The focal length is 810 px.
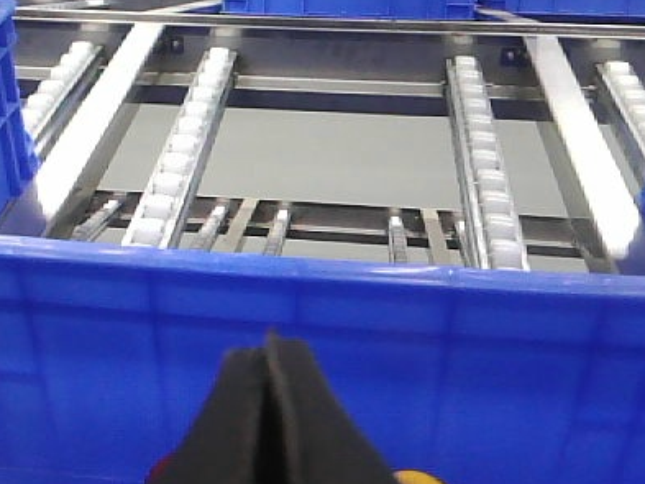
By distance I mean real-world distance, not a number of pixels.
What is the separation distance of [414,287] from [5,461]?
0.860ft

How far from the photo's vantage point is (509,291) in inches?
14.52

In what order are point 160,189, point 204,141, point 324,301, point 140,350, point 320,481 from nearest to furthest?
point 320,481
point 324,301
point 140,350
point 160,189
point 204,141

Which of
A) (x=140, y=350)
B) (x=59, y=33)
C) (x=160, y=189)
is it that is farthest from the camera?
(x=59, y=33)

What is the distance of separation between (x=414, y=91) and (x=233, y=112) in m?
0.228

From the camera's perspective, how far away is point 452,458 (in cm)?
43.6

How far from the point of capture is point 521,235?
702 mm

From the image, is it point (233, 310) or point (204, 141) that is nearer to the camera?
point (233, 310)

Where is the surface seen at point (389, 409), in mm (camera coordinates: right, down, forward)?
(33, 83, 417)

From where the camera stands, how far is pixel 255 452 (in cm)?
8.7

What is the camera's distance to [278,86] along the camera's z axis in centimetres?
101.6

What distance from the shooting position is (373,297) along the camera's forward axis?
37.4 centimetres

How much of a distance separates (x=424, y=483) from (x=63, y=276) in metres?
0.192

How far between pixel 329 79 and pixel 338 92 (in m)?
0.033

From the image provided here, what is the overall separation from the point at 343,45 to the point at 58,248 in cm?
70.1

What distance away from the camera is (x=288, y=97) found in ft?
3.336

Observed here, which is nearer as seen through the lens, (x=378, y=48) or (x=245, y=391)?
(x=245, y=391)

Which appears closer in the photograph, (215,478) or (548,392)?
(215,478)

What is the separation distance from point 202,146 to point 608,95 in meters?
0.473

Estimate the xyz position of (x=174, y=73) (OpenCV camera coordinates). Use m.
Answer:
(-0.191, -0.219, 1.024)

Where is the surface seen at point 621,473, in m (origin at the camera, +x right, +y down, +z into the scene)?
(0.149, 0.115, 0.434)

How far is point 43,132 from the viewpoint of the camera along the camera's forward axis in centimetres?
82.7

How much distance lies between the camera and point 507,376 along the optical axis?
39.8 cm
